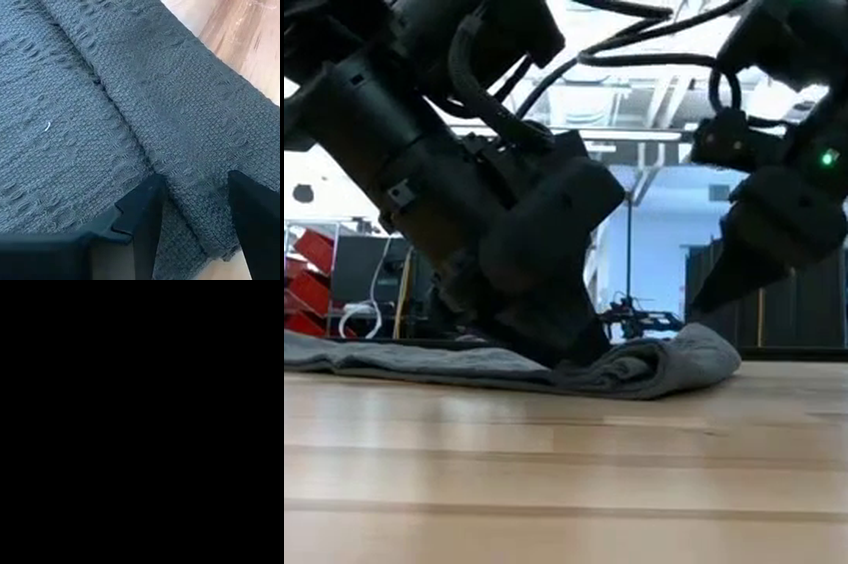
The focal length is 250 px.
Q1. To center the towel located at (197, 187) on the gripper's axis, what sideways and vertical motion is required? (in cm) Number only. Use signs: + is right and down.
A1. (-0.1, +0.1)

